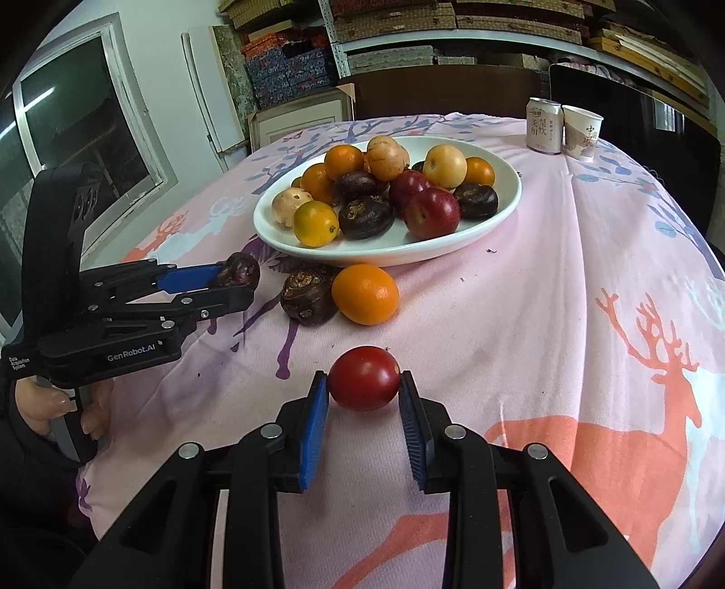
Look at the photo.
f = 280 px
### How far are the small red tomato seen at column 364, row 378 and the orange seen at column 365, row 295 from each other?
5.9 cm or so.

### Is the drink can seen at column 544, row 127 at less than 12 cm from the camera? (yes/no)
No

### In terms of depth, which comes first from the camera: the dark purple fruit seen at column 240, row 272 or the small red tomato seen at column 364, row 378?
I'd say the small red tomato.

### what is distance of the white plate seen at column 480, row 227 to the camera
I'd say 16.0 cm.

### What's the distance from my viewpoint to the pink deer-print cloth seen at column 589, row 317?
Around 13.3 cm.

